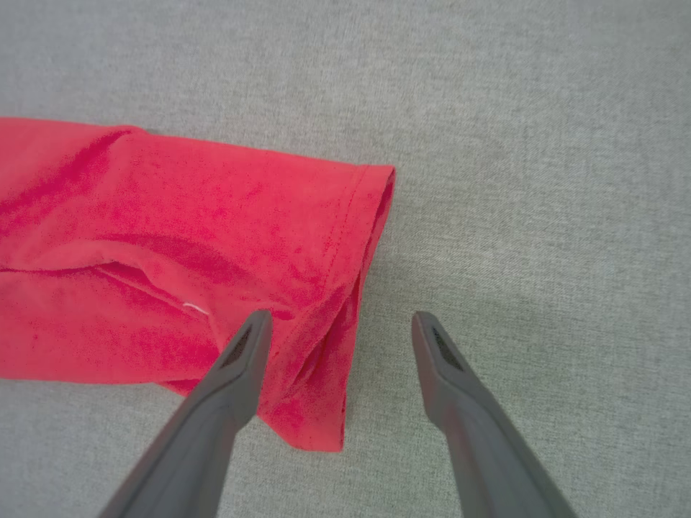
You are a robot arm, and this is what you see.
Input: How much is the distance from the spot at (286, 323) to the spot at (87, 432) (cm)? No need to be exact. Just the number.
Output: 14
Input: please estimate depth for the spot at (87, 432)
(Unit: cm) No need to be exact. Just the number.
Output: 18
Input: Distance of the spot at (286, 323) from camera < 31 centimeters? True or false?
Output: True
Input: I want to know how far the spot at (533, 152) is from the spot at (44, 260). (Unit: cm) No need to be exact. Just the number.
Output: 25
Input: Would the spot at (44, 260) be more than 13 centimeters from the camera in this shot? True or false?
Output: True
